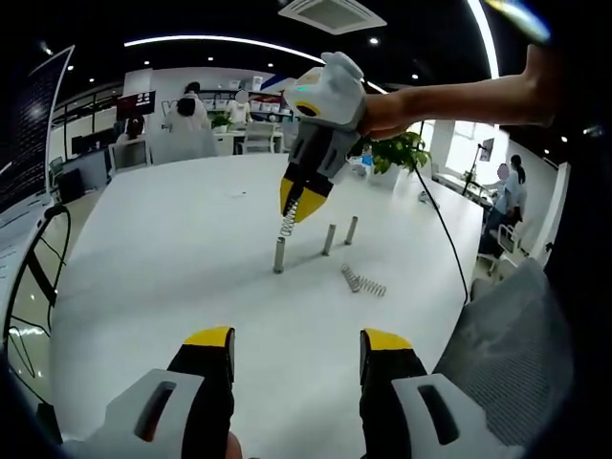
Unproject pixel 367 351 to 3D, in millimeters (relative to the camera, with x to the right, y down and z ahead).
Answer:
(31, 53, 81)

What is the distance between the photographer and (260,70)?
4186mm

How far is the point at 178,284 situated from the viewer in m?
0.249

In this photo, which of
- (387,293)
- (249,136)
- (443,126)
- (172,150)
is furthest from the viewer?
(443,126)

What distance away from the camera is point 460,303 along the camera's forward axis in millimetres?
282

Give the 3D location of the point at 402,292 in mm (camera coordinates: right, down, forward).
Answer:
(170, 91, 302)

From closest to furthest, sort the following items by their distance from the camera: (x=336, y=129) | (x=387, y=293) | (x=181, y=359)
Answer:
(x=181, y=359)
(x=336, y=129)
(x=387, y=293)

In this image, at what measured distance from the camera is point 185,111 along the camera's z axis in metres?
1.751

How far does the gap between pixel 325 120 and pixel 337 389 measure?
28.8 centimetres

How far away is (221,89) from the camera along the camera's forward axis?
3.951m

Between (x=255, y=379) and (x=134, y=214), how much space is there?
0.484m

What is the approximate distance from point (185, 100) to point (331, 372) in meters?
2.703

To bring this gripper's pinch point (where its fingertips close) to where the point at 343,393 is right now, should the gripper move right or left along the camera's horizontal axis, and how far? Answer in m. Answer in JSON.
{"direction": "right", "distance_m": 0.041}

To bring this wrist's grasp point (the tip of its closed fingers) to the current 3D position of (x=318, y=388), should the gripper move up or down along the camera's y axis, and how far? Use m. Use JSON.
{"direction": "down", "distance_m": 0.095}

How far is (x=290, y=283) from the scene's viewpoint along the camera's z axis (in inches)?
11.47

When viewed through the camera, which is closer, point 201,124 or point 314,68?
point 314,68

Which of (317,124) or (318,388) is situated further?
(317,124)

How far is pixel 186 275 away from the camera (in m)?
0.266

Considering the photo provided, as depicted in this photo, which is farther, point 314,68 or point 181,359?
point 314,68

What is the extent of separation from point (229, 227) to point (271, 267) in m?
0.147

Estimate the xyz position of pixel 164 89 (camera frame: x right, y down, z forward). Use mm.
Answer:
(-3539, -3876, 3272)

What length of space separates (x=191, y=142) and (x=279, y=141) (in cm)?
213.1

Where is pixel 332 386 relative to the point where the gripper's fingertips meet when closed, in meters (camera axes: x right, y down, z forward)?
(0.029, 0.095, 0.051)

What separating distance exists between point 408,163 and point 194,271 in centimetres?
91.9

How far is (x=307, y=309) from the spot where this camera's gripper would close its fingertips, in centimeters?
14.4

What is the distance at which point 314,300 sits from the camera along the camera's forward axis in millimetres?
269

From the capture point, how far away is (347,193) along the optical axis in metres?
0.697
